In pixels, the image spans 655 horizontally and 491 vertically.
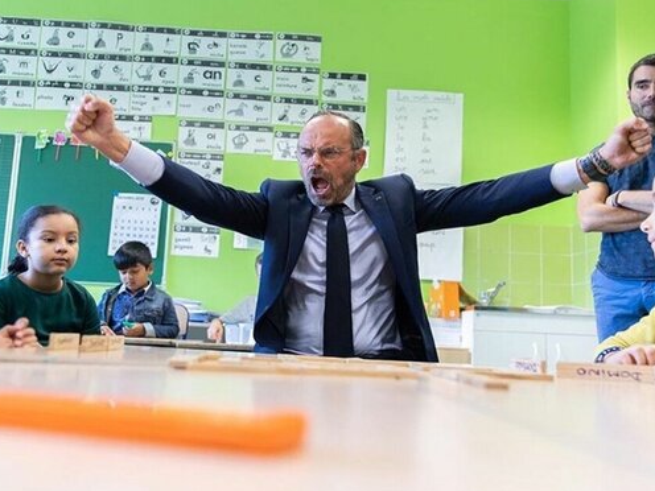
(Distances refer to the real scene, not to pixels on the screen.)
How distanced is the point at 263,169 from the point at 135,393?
373 cm

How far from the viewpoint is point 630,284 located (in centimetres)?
185

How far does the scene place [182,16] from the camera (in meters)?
4.23

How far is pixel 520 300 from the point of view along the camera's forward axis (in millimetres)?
4055

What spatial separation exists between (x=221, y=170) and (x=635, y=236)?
271cm

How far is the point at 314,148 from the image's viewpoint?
1.83m

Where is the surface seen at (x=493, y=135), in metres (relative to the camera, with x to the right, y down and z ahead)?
(1.03, -0.69, 4.28)

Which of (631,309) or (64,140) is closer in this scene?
(631,309)

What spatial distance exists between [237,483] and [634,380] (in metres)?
0.90

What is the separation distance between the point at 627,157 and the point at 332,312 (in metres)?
0.79

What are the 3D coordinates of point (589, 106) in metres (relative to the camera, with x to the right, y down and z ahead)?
(1.54, -0.82, 4.05)

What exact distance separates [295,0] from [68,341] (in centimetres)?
365

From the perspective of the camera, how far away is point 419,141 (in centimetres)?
419

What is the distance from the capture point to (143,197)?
400cm

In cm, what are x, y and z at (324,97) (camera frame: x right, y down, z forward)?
(-2, -93, 424)

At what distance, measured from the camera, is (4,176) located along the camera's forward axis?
12.9 feet

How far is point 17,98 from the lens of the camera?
13.4 ft

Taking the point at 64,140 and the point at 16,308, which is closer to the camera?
the point at 16,308

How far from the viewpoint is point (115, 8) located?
4.20 m

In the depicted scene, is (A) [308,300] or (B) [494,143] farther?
(B) [494,143]

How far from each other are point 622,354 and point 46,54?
13.0 ft
